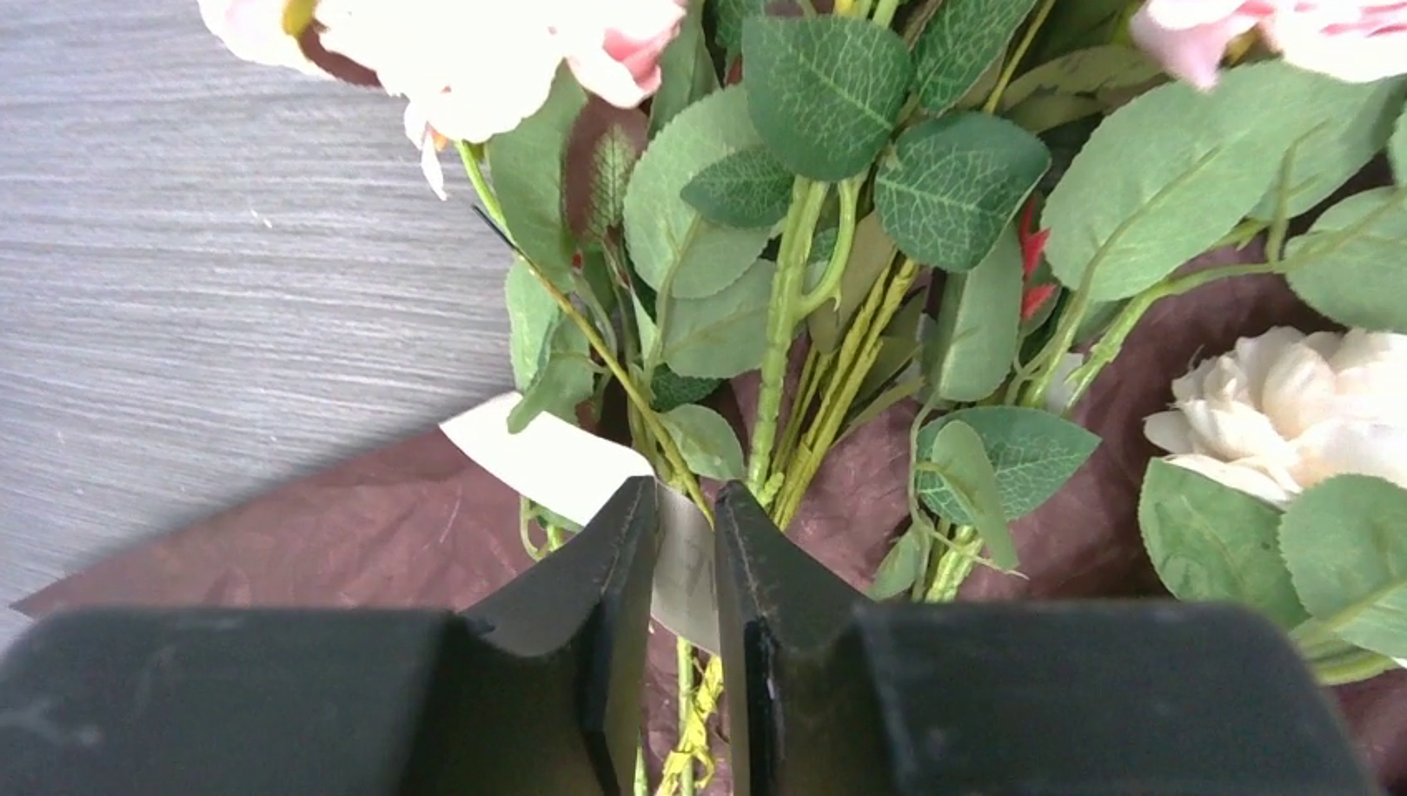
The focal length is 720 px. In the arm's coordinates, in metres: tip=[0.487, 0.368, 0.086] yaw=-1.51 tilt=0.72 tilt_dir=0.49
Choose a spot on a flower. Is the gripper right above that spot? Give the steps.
Flower: at (1286, 418)
Going straight down, the gripper lands at: (743, 436)
Gap right in the picture ~ 0.114 m
Gap up in the picture ~ 0.018 m
Picture right, in the arm's axes = (cos(yaw), sin(yaw)) = (cos(-1.51), sin(-1.51)) = (0.061, -0.998)
Picture up, in the arm's axes = (-sin(yaw), cos(yaw)) = (0.998, 0.061)
Move = gap right * picture right + gap up * picture up = 0.114 * (0.061, -0.998) + 0.018 * (0.998, 0.061) = (0.025, -0.113) m
Target = tip + move = (0.487, 0.368) + (0.025, -0.113) = (0.512, 0.255) m
Length of the move = sqrt(0.025**2 + (-0.113)**2) = 0.116 m
Lined up (within 0.02 m)? 0.116 >= 0.02, so no
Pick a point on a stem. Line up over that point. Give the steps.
Stem: at (994, 98)
Going straight down, the gripper lands at: (743, 436)
Gap right in the picture ~ 0.056 m
Gap up in the picture ~ 0.079 m
Picture right, in the arm's axes = (cos(yaw), sin(yaw)) = (cos(-1.51), sin(-1.51)) = (0.061, -0.998)
Picture up, in the arm's axes = (-sin(yaw), cos(yaw)) = (0.998, 0.061)
Move = gap right * picture right + gap up * picture up = 0.056 * (0.061, -0.998) + 0.079 * (0.998, 0.061) = (0.082, -0.051) m
Target = tip + move = (0.487, 0.368) + (0.082, -0.051) = (0.569, 0.317) m
Length of the move = sqrt(0.082**2 + (-0.051)**2) = 0.097 m
Lined up before the move (within 0.02 m)? 0.097 >= 0.02, so no
